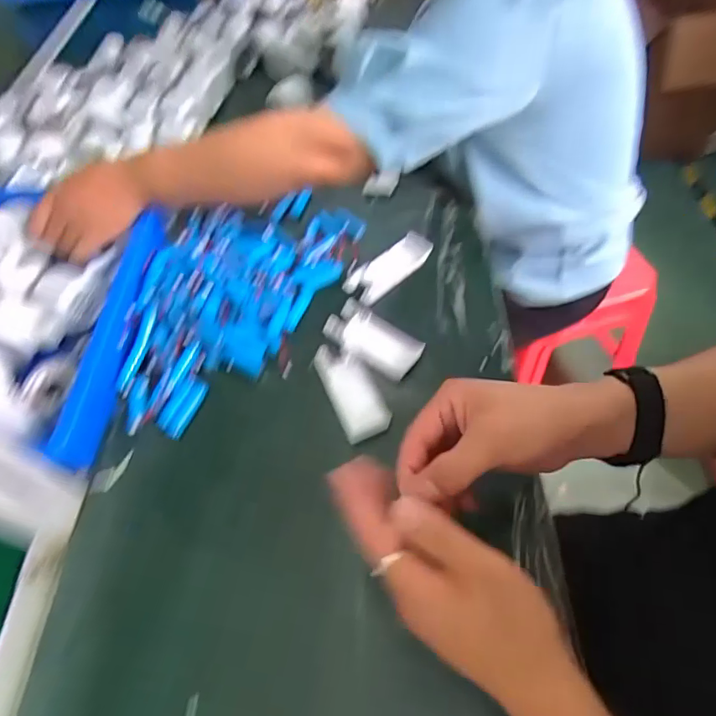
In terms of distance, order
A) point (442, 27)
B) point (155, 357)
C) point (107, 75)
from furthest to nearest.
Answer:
point (107, 75) > point (155, 357) > point (442, 27)

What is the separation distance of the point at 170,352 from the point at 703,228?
6.346 feet

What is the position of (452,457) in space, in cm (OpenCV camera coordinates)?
(5.7, 6.0, 30.2)

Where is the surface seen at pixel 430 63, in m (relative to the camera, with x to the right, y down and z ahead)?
(0.067, -0.273, 0.446)

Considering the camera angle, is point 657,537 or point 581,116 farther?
point 581,116

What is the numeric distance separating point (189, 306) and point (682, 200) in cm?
196.2

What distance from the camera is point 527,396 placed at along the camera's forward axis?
322 mm

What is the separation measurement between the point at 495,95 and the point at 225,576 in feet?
1.74

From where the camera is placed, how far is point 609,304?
92.4cm

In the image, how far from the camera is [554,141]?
0.56 meters

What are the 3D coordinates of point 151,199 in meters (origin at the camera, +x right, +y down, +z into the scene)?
(-0.226, -0.175, 0.542)

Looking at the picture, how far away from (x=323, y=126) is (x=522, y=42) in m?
0.20

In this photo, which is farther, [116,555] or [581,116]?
[581,116]

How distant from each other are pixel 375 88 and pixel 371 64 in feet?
0.06

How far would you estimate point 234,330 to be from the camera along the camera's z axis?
0.52 m

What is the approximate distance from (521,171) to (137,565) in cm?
58.8

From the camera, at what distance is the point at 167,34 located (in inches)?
35.45

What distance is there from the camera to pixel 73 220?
53.6 cm

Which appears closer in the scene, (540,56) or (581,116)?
(540,56)

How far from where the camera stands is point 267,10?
98.6 centimetres

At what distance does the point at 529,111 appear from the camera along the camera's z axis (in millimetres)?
509

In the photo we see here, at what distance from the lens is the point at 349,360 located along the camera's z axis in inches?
20.35

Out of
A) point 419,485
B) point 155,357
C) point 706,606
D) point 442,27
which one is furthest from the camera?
point 155,357
